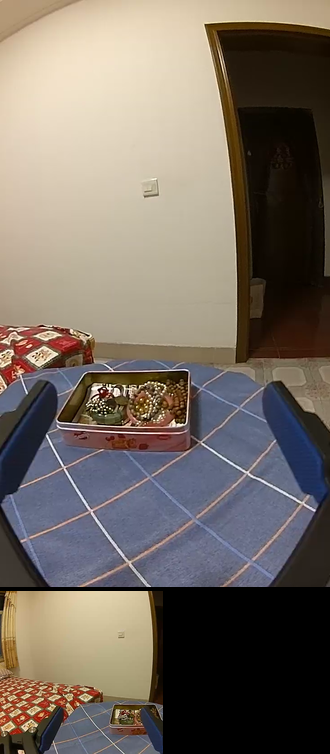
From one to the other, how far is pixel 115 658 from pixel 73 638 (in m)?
0.772

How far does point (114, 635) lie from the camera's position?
142.9cm

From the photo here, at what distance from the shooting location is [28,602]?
201.9cm

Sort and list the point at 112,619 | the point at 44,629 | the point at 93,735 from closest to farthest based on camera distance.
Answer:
the point at 93,735
the point at 112,619
the point at 44,629

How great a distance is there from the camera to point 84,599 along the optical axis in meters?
1.500

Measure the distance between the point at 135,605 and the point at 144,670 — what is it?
0.936 metres

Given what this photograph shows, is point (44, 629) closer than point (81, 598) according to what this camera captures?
No

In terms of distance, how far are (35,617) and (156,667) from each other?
252.3 cm

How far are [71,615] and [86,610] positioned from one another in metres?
0.271

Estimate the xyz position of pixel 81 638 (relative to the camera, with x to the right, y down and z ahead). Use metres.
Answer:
(-0.015, -0.536, 1.681)

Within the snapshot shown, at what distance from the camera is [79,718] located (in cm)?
45.5

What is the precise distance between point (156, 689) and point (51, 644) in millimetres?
2279

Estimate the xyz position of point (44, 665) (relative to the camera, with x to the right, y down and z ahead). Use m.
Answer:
(-0.787, -0.149, 2.225)

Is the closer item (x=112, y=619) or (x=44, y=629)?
(x=112, y=619)

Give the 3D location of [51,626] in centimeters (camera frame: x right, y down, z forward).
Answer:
(-59.8, -86.0, 191.8)

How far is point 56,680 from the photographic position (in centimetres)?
214.4

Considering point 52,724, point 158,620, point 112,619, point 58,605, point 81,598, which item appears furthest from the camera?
point 158,620

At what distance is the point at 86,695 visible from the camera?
2.300 ft

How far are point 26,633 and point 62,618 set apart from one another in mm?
1021

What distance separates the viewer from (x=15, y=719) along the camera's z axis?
18.04 inches

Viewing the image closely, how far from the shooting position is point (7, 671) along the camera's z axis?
160.5 cm

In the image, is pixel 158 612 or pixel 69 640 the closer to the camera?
pixel 69 640

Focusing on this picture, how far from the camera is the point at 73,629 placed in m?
1.712
